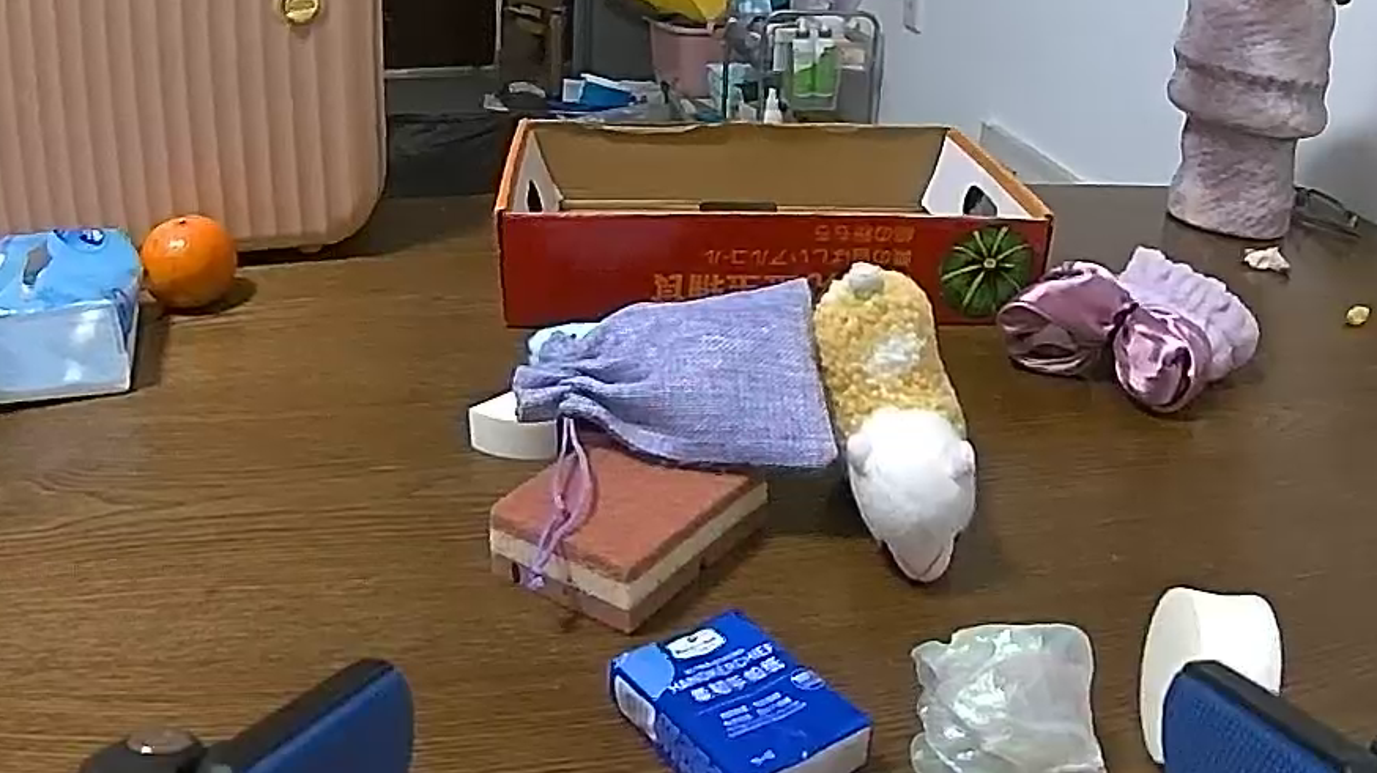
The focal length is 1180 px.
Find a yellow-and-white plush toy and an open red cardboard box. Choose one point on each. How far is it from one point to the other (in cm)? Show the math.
Yellow-and-white plush toy: at (900, 417), depth ≈ 47.9 cm
Open red cardboard box: at (766, 244), depth ≈ 67.6 cm
Difference across the image ≈ 11.0 cm
Depth difference = 67.6 - 47.9 = 19.7 cm
Total distance = √(difference across the image² + depth difference²) = √(11.0² + 19.7²) = 22.6 cm
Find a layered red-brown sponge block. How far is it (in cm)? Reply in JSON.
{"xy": [626, 534], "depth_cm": 43.9}
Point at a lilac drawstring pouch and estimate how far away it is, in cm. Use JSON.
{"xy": [678, 377], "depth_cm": 48.0}
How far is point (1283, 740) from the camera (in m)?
0.110
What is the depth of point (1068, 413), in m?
0.623
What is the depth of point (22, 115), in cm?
64.6
